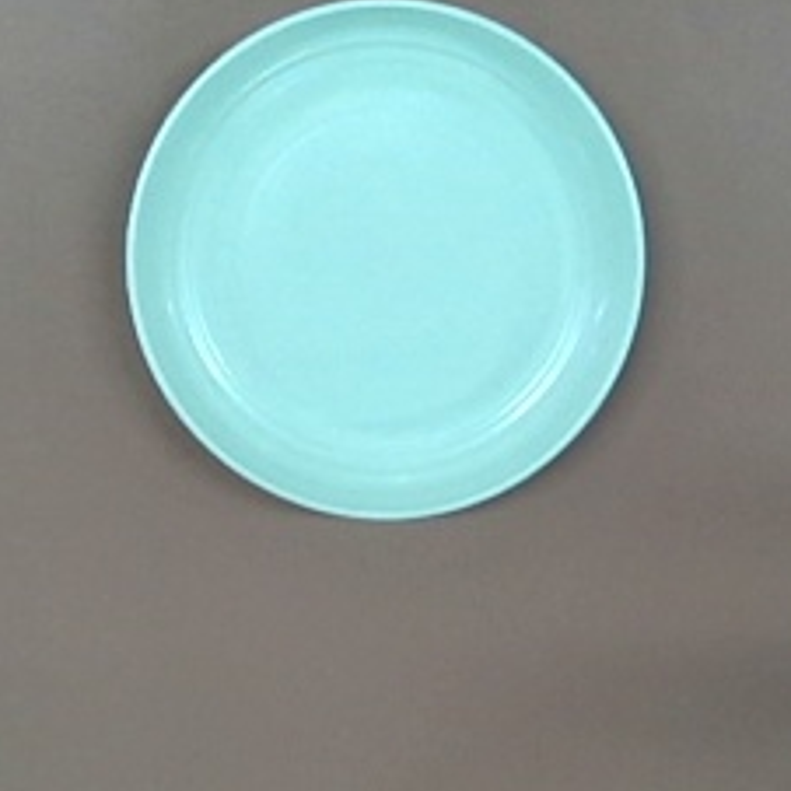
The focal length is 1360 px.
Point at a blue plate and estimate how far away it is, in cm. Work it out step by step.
Position in the image: (383, 253)
Edges: (127, 259), (642, 259)
Size in pixels = 642 - 127 = 515 px
Actual size ≈ 19.8 cm
Depth = focal length · actual size / size in pixels = 1360 · 19.8 / 515 = 52.3 cm
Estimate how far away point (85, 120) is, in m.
0.53
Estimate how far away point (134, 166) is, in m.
0.53
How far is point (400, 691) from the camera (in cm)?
58.8
